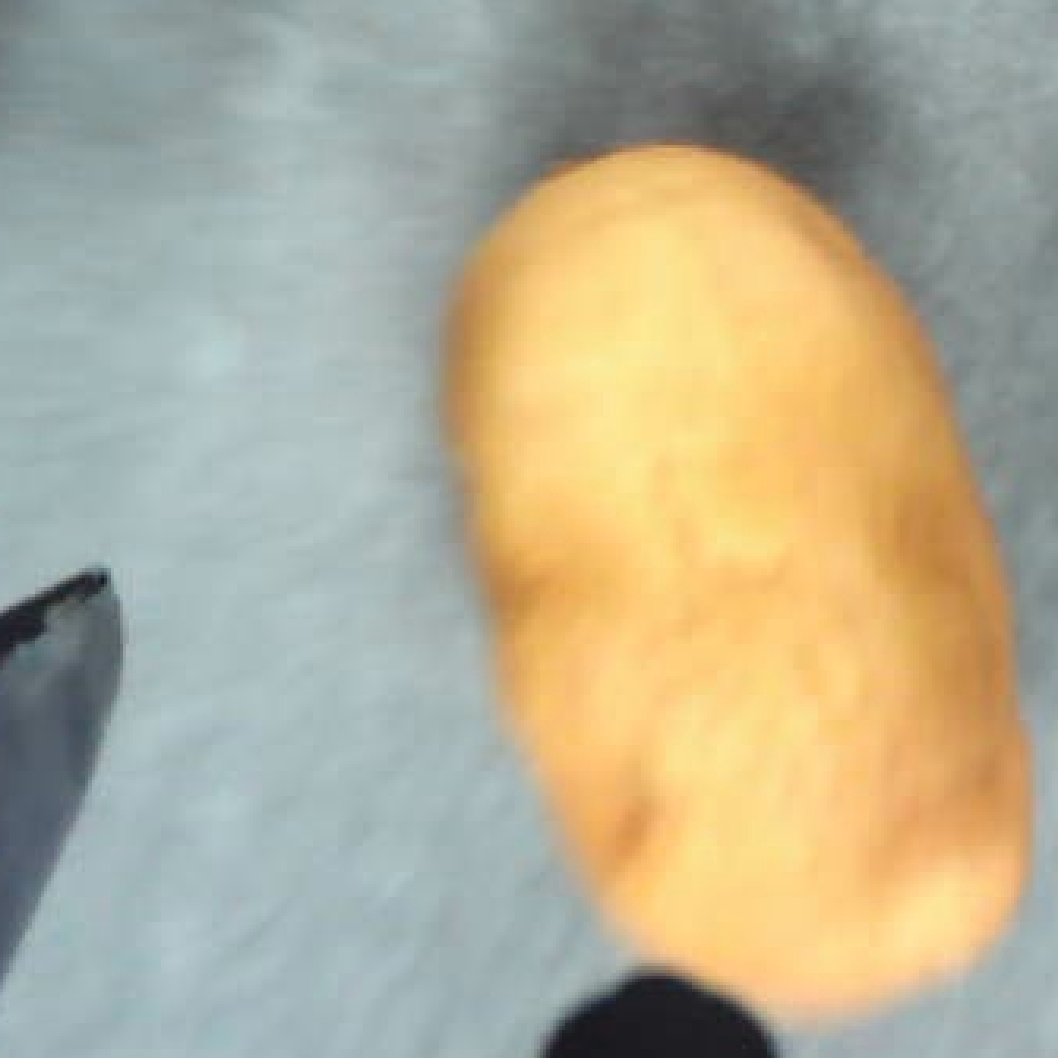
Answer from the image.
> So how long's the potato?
The longest visible dimension of the potato is 9.3 cm.
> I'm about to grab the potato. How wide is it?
From the image, the width of the potato is estimated at 5.3 cm.
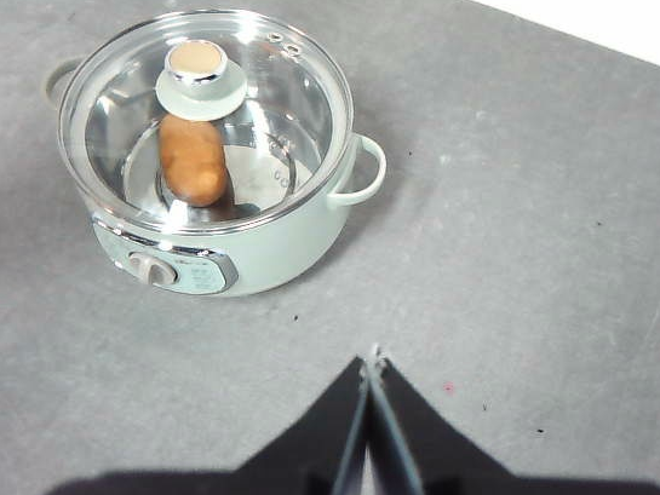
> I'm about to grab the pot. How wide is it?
From the image, the width of the pot is estimated at 23.6 cm.
